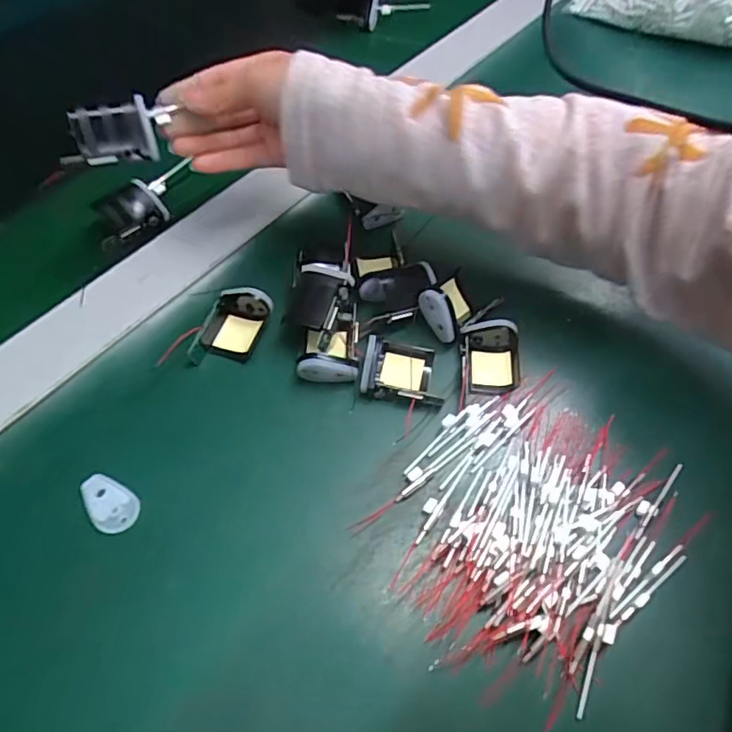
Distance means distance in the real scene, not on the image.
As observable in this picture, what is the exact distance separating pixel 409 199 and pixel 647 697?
0.30 metres

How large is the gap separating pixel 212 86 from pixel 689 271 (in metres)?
0.30

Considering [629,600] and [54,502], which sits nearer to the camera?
[629,600]

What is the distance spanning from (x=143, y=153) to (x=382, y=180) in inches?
5.77

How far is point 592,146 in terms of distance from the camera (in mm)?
286

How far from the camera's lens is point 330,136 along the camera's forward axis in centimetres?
31.0

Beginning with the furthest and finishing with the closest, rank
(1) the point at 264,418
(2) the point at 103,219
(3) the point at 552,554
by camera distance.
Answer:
1. (2) the point at 103,219
2. (1) the point at 264,418
3. (3) the point at 552,554

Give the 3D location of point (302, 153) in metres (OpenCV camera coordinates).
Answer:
(-0.036, -0.123, 0.320)

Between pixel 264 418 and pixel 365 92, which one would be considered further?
pixel 264 418

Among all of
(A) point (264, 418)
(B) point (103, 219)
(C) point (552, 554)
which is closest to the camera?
(C) point (552, 554)

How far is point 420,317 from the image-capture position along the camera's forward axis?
14.00 inches

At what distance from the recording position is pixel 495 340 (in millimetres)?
346

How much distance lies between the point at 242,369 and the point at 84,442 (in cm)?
9.6

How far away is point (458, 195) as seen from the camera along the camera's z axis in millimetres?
318

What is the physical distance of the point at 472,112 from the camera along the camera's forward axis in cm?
29.6

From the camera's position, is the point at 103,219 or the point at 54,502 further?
the point at 103,219

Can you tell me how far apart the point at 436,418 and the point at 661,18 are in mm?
528

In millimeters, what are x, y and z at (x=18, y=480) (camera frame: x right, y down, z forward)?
(-184, 61, 304)

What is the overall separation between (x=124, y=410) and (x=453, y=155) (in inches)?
9.42

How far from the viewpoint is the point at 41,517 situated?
298 mm

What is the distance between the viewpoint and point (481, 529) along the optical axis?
27.9cm

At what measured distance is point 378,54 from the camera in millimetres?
657

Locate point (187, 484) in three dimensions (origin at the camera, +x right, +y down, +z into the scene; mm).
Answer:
(-98, 66, 310)
